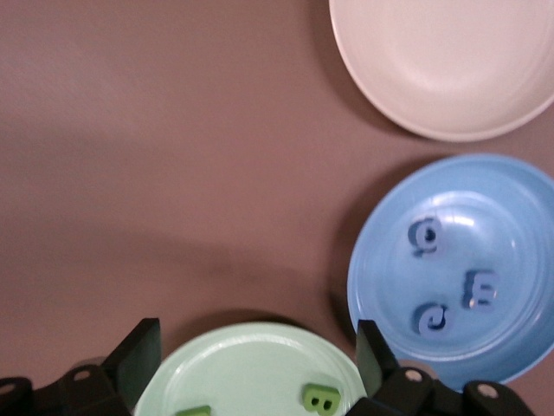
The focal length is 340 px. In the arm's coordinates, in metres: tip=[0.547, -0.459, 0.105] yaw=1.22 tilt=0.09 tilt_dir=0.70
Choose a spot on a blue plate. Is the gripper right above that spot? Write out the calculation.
Blue plate: at (451, 272)
Spot straight below the gripper: (256, 269)
Gap right in the picture ≈ 0.164 m
Gap up in the picture ≈ -0.008 m
Picture right, in the arm's axes = (cos(yaw), sin(yaw)) = (cos(1.22), sin(1.22)) = (0.344, 0.939)
Picture up, in the arm's axes = (-sin(yaw), cos(yaw)) = (-0.939, 0.344)
Move = gap right × picture right + gap up × picture up = 0.164 × (0.344, 0.939) + (-0.008) × (-0.939, 0.344) = (0.064, 0.151) m
Target = tip + move = (0.547, -0.459) + (0.064, 0.151) = (0.611, -0.308) m
Distance to move = √(0.064² + 0.151²) = 0.164 m
Lined up (within 0.02 m)? 0.164 ≥ 0.02, so no
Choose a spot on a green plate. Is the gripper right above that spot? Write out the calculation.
Green plate: at (258, 368)
Spot straight below the gripper: (256, 269)
Gap right in the picture ≈ -0.001 m
Gap up in the picture ≈ -0.087 m
Picture right, in the arm's axes = (cos(yaw), sin(yaw)) = (cos(1.22), sin(1.22)) = (0.344, 0.939)
Picture up, in the arm's axes = (-sin(yaw), cos(yaw)) = (-0.939, 0.344)
Move = gap right × picture right + gap up × picture up = -0.001 × (0.344, 0.939) + (-0.087) × (-0.939, 0.344) = (0.081, -0.031) m
Target = tip + move = (0.547, -0.459) + (0.081, -0.031) = (0.628, -0.490) m
Distance to move = √(0.081² + (-0.031)²) = 0.087 m
Lined up (within 0.02 m)? 0.087 ≥ 0.02, so no
